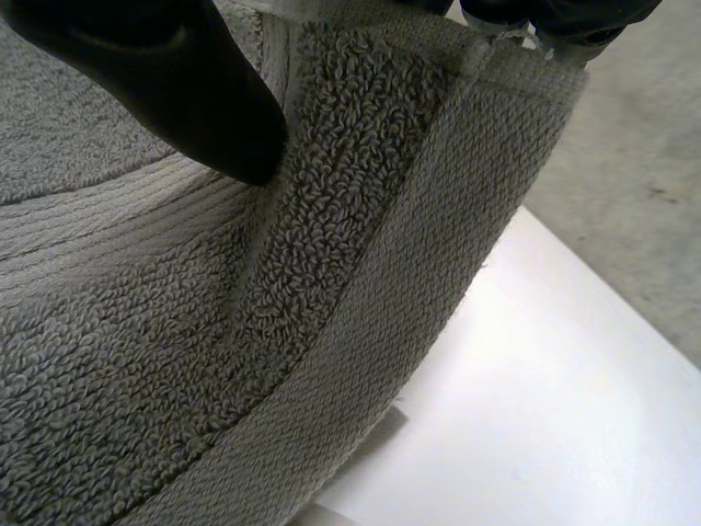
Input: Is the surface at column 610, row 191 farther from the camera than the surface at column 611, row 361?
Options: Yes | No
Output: Yes
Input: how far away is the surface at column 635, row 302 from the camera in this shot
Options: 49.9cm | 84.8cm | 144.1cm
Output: 49.9cm
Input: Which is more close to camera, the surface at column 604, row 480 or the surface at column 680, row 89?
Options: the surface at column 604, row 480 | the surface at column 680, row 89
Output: the surface at column 604, row 480
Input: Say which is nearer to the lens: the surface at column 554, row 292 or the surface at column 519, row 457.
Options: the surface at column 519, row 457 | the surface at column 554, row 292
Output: the surface at column 519, row 457
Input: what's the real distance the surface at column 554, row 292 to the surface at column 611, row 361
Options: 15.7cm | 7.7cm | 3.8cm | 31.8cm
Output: 7.7cm
